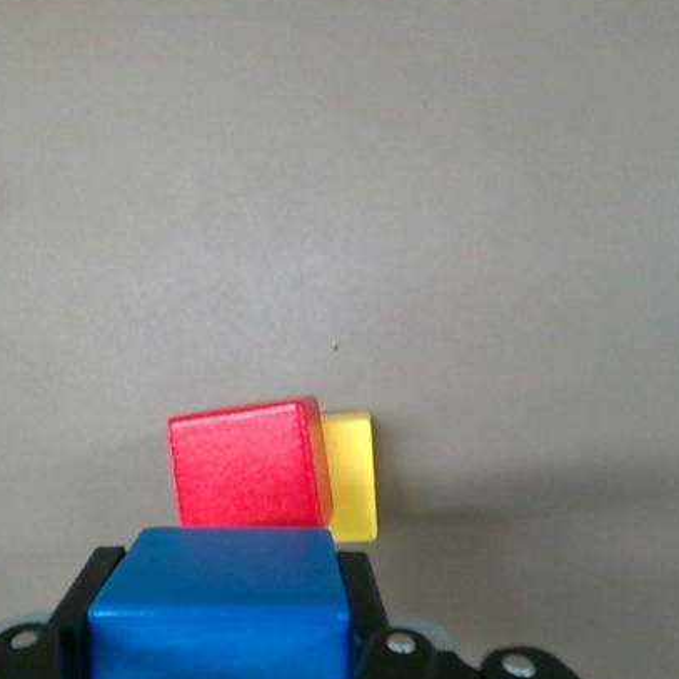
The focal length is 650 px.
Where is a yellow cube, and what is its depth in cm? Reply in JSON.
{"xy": [349, 436], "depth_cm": 26.4}
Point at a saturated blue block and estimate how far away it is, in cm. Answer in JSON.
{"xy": [219, 628], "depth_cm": 12.0}
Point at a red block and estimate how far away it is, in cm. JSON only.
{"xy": [249, 464], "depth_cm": 22.0}
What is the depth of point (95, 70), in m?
0.340
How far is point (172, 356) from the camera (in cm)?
32.8
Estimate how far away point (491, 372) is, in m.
0.303
